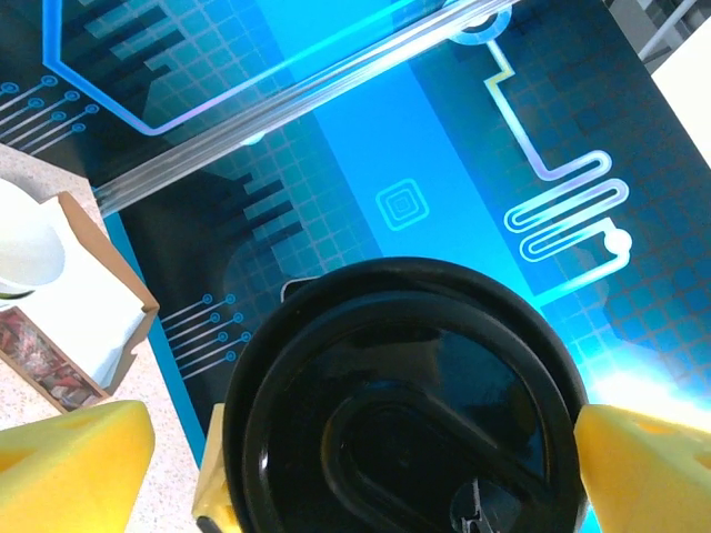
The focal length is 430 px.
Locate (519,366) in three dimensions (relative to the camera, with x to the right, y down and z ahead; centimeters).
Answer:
(3.5, 2.1, 9.1)

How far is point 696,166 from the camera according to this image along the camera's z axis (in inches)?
26.86

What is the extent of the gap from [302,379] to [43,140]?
72.2 centimetres

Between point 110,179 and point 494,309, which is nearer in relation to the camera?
point 494,309

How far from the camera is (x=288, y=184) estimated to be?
778mm

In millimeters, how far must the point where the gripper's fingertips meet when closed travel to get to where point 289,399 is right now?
16

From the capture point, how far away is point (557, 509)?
3.48 inches

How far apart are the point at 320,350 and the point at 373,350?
0.038 ft

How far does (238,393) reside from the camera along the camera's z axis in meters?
0.099

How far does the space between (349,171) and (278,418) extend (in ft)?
2.293

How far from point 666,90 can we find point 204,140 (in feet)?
2.583

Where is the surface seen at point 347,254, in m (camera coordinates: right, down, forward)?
(-0.014, -0.019, 0.750)

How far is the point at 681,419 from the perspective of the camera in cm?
65.2

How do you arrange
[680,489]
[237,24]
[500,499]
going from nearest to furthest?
1. [680,489]
2. [500,499]
3. [237,24]

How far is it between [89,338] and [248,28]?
468mm

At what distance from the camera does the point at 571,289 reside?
2.267 feet

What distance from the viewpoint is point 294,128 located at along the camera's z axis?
786 millimetres

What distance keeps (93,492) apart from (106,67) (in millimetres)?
632

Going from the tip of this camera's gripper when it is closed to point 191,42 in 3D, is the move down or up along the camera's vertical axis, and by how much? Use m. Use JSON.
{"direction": "up", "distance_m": 0.338}

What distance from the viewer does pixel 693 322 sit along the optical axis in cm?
66.2

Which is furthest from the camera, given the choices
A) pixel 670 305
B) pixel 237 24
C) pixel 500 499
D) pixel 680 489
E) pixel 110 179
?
pixel 110 179

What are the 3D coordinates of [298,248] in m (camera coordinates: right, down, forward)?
(-0.101, -0.031, 0.763)

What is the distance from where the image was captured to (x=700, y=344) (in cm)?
65.8

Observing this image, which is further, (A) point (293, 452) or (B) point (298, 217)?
(B) point (298, 217)

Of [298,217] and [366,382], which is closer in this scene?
[366,382]

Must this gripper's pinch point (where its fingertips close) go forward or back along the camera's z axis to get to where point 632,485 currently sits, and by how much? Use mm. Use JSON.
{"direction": "back", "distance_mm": 19}

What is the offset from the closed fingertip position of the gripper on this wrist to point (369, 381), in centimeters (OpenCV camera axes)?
(0.2, -0.9, 0.1)
